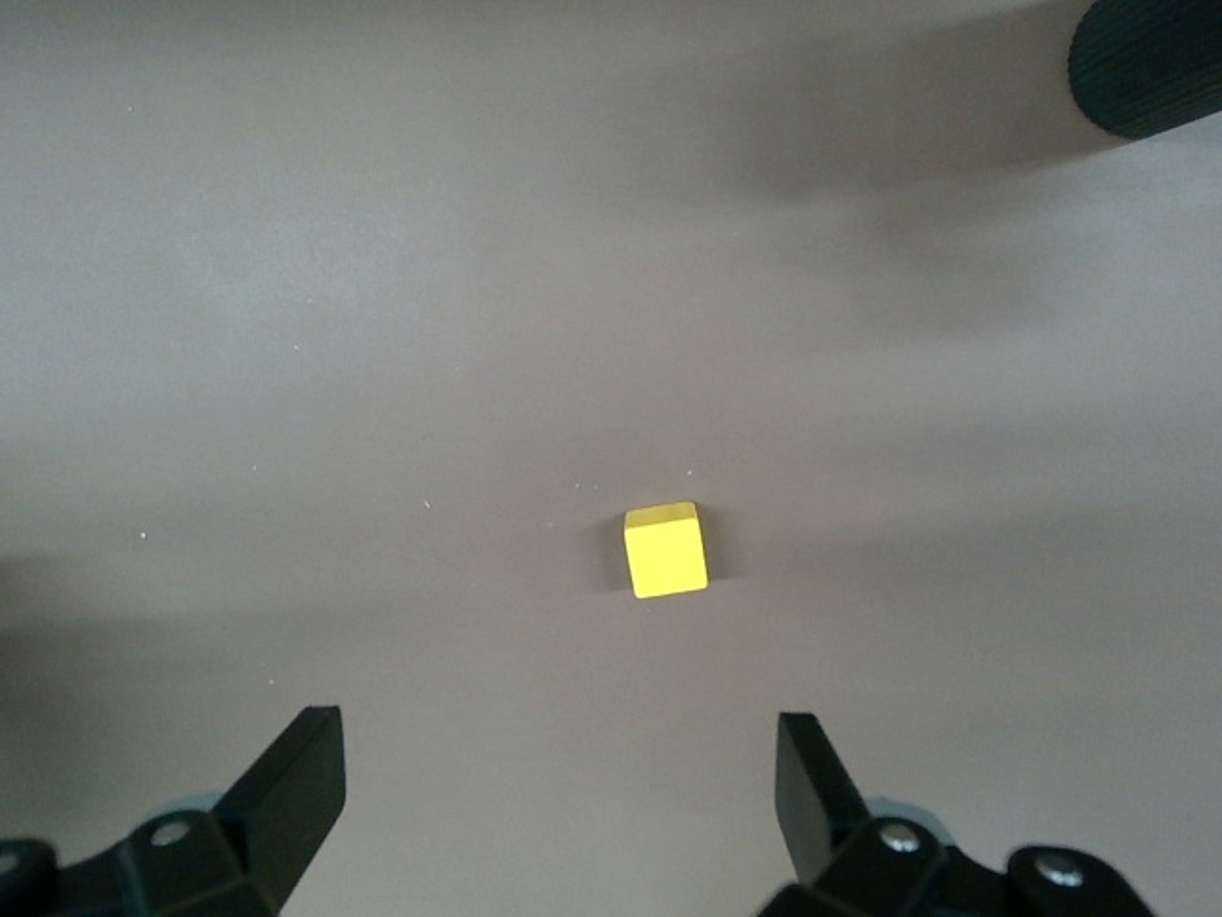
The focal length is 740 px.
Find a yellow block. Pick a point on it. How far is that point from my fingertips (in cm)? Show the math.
Where the fingertips would meet: pixel (567, 730), depth ~ 16.4 cm
Yellow block: pixel (665, 553), depth ~ 48.3 cm
Ahead = object depth - fingertip depth = 48.3 - 16.4 = 31.9 cm
Right of the fingertips ~ 4.3 cm
Down from the fingertips ~ 0.0 cm
Straight-line distance = sqrt(ahead**2 + right**2 + down**2) = sqrt(31.9**2 + 4.3**2 + 0.0**2) = 32.2 cm
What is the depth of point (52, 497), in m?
0.549
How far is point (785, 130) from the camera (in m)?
0.477
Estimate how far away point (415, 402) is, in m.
0.522
